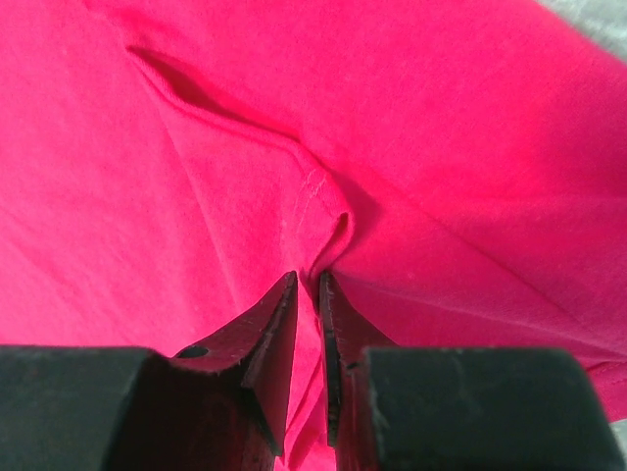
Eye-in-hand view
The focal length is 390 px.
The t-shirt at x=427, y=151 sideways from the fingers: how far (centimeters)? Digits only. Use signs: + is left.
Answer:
-4.1
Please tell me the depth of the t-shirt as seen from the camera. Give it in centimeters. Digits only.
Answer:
12.9
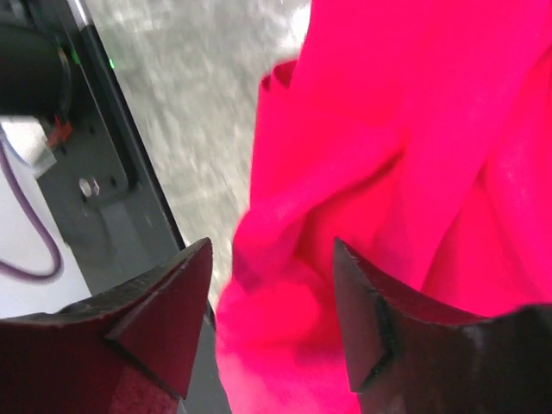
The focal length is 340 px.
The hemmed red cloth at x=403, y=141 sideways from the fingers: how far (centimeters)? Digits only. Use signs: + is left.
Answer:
-5.8
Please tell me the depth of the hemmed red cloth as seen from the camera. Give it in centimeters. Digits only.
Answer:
14.8
